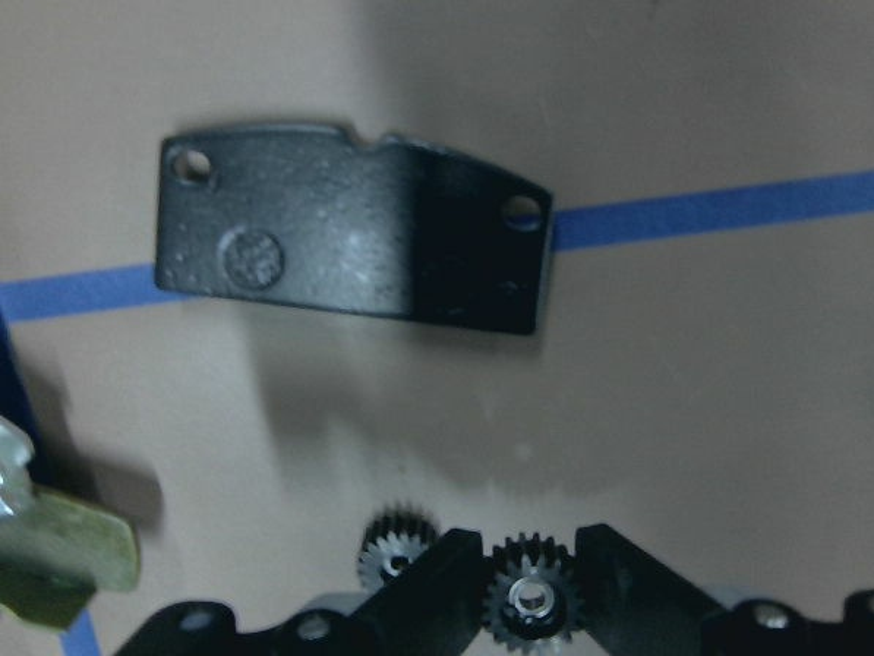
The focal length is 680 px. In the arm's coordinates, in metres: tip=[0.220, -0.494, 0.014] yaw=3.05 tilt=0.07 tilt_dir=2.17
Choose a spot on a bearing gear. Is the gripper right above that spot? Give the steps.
Bearing gear: pixel (398, 538)
Where the gripper would land: (525, 550)
Offset right in the picture ~ -0.031 m
Offset up in the picture ~ -0.003 m
Picture right, in the arm's axes = (cos(yaw), sin(yaw)) = (cos(3.05), sin(3.05)) = (-0.996, 0.091)
Picture up, in the arm's axes = (-sin(yaw), cos(yaw)) = (-0.091, -0.996)
Move = offset right * picture right + offset up * picture up = -0.031 * (-0.996, 0.091) + (-0.003) * (-0.091, -0.996) = (0.031, 0.000) m
New position = tip + move = (0.220, -0.494) + (0.031, 0.000) = (0.251, -0.494) m
Length of the move = sqrt(0.031**2 + 0.000**2) = 0.031 m
Lined up (within 0.02 m)? 0.031 >= 0.02, so no
